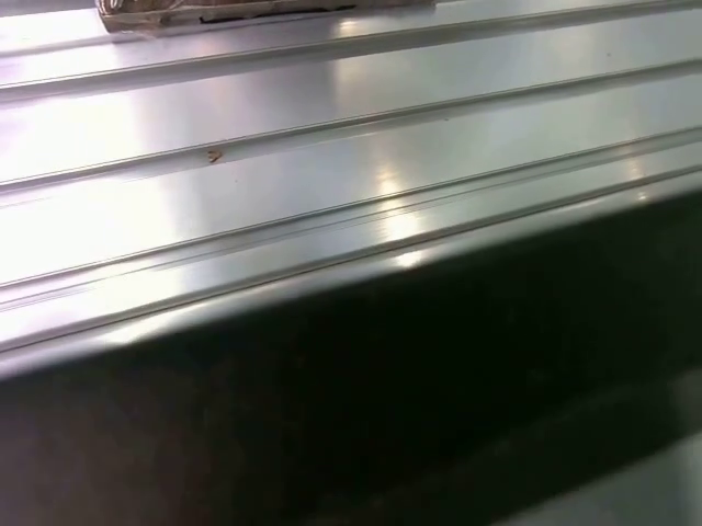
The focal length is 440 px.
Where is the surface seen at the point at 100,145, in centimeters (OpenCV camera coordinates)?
(-10.0, -5.0, 17.4)

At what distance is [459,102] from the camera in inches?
8.11

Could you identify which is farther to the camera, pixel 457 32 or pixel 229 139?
pixel 457 32

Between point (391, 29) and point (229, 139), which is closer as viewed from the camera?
point (229, 139)

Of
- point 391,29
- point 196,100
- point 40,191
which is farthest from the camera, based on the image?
point 391,29

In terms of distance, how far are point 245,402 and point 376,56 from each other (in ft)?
0.55

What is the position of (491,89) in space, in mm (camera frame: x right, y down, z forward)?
(70, -87, 210)

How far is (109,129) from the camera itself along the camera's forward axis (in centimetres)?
17.7

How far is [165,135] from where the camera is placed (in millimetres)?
180

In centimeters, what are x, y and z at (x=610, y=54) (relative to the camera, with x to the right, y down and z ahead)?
(13.8, -11.3, 22.7)

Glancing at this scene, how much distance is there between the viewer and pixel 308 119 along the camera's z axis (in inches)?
7.60

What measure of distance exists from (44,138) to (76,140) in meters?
0.01

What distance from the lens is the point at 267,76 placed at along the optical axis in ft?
0.64

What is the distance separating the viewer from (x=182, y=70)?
0.623 feet

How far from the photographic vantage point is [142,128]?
17.9 centimetres

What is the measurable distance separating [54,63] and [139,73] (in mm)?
33

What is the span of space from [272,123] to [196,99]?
0.111 ft

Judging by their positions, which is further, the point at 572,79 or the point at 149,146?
the point at 572,79

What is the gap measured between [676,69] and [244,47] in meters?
0.23

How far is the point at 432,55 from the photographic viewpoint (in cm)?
21.1

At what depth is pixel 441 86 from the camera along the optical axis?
0.677 ft

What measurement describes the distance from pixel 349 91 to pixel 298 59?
29 mm

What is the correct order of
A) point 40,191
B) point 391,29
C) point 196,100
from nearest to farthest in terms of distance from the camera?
1. point 40,191
2. point 196,100
3. point 391,29
